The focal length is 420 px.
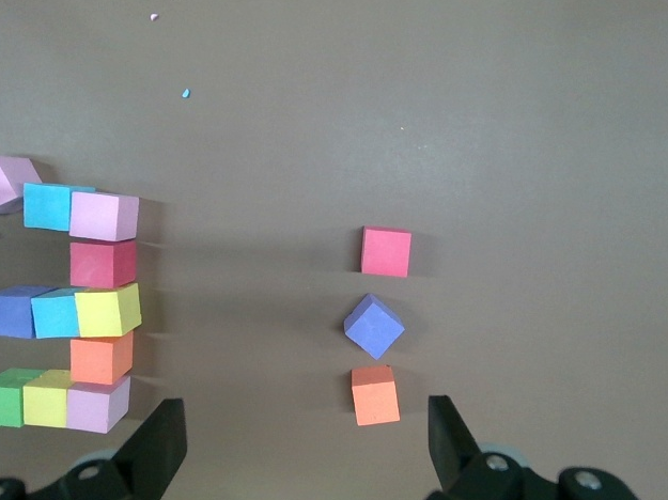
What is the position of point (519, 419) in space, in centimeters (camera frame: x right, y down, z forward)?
(28.6, 26.1, 63.0)

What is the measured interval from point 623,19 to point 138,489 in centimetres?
72.4

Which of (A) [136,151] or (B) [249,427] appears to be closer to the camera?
(A) [136,151]

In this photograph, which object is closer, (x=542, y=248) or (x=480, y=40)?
(x=480, y=40)

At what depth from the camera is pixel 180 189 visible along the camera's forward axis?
59.4cm

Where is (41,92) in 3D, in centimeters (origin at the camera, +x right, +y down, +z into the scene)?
(-41.3, -22.3, 57.9)

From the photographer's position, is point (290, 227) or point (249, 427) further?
point (249, 427)

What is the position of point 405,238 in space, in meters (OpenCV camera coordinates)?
(0.093, -0.015, 0.536)

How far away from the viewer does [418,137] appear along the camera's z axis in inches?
22.68

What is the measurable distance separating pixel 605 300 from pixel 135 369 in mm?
715

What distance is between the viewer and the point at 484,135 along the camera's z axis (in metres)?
0.57

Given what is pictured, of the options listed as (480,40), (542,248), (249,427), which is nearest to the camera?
(480,40)

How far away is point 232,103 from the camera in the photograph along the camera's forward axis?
575 millimetres

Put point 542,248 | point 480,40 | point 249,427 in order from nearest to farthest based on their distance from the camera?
point 480,40, point 542,248, point 249,427

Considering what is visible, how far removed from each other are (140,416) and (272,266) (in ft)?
1.05

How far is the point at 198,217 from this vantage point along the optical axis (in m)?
0.60

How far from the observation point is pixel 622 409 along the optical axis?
0.62 meters

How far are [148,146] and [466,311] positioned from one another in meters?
0.52

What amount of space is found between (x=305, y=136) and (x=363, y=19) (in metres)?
0.17

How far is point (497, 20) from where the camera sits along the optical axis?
1.812ft

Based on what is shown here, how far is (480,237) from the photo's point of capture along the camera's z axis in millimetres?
593

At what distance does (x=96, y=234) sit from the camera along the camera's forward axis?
1.783 ft

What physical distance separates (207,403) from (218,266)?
0.714 ft
